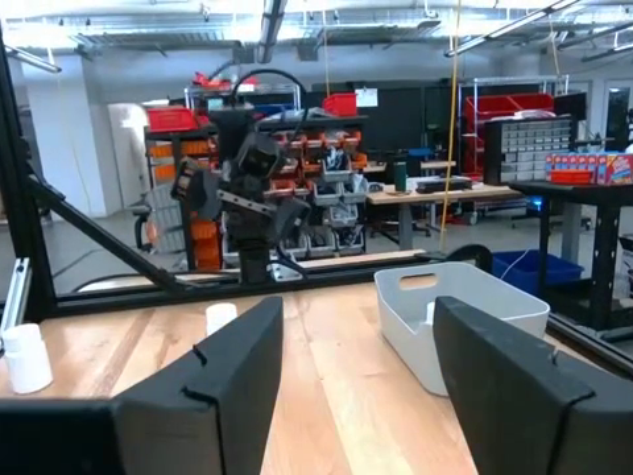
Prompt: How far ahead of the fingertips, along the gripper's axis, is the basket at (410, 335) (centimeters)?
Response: 30.8cm.

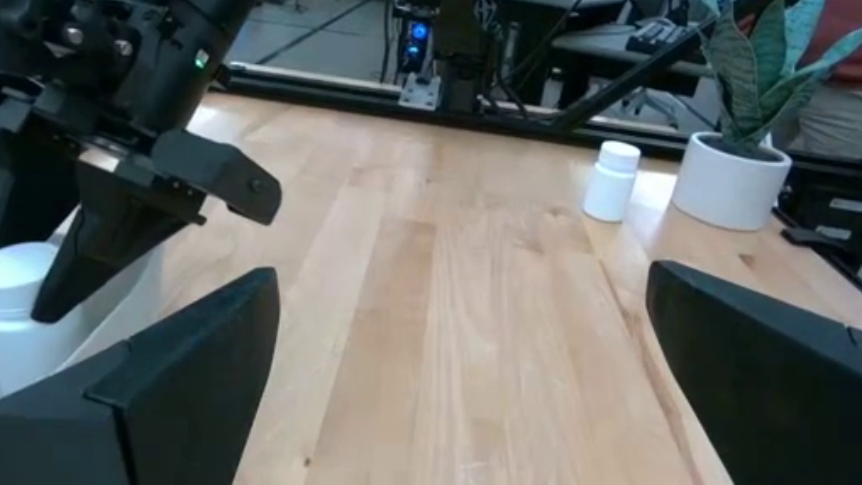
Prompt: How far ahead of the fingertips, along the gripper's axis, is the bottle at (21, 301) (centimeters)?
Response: 10.4cm.

